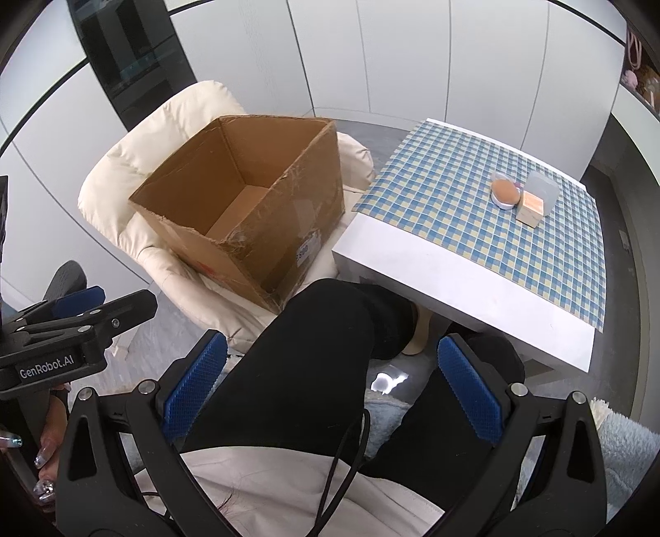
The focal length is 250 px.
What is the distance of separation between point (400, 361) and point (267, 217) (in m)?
0.661

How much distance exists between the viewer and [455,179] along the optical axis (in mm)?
491

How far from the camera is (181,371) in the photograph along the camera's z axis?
74mm

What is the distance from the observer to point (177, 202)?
0.459 m

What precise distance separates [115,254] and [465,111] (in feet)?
5.865

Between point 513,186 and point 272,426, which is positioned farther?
point 513,186

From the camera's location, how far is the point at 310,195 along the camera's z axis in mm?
375

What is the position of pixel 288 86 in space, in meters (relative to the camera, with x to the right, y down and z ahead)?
(-0.253, -1.050, 1.259)

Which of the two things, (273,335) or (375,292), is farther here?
(375,292)

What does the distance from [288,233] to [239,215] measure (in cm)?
28.2

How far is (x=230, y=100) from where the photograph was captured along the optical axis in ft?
1.830

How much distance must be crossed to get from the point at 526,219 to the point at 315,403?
19.48 inches

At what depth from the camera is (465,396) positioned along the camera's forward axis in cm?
8.0

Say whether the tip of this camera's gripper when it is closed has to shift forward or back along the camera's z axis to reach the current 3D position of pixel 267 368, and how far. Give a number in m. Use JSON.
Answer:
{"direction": "forward", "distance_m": 0.134}

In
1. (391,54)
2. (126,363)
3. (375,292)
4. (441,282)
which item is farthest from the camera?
(391,54)

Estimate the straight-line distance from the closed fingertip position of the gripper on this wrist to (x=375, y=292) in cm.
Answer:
30.1

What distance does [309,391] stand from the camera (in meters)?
0.249

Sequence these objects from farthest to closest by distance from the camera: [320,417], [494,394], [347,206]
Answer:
[347,206], [320,417], [494,394]

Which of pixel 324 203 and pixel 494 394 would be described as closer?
pixel 494 394

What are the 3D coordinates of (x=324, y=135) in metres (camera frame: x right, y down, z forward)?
(-0.010, -0.189, 0.350)

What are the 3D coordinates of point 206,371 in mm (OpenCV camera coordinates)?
(-50, 44, 86)

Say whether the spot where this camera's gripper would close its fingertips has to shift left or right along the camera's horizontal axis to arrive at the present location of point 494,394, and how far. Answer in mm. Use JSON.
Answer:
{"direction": "right", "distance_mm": 54}

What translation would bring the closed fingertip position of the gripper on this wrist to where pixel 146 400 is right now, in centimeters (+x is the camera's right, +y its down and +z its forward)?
(-5.9, 0.7, -7.4)

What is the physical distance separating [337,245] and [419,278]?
154mm

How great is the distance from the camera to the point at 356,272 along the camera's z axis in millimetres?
457

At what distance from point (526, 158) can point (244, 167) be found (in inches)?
29.97

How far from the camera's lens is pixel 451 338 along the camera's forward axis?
3.98 inches
